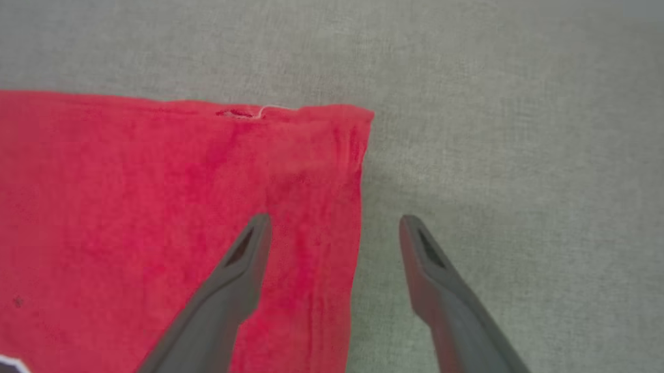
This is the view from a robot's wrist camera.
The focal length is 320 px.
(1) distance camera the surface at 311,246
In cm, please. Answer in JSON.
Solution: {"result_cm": 15.8}
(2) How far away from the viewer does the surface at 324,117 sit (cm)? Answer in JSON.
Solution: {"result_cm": 17.4}
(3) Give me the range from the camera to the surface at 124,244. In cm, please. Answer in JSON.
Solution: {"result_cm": 15.5}
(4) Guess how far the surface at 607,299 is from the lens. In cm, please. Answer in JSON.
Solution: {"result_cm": 17.1}
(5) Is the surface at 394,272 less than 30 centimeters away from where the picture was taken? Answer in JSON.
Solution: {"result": true}
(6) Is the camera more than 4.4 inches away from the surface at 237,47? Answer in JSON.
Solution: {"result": true}
